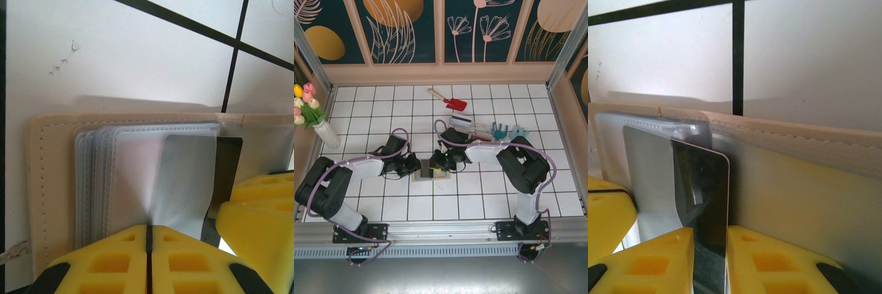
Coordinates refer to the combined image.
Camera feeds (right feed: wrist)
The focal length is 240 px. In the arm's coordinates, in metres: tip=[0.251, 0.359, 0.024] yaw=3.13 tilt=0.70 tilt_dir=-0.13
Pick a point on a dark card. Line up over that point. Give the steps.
Dark card: pixel (705, 196)
Going straight down, the gripper lands at: (710, 238)
Offset right in the picture ~ -0.002 m
Offset up in the picture ~ 0.018 m
Picture right, in the arm's axes = (cos(yaw), sin(yaw)) = (cos(3.13), sin(3.13)) = (-1.000, 0.012)
Picture up, in the arm's axes = (-sin(yaw), cos(yaw)) = (-0.012, -1.000)
Move = offset right * picture right + offset up * picture up = -0.002 * (-1.000, 0.012) + 0.018 * (-0.012, -1.000) = (0.002, -0.018) m
Target = tip + move = (0.251, 0.359) + (0.002, -0.018) = (0.253, 0.341) m
Length of the move = sqrt(0.002**2 + (-0.018)**2) = 0.018 m
Lined up already (within 0.02 m)? 0.018 < 0.02, so yes
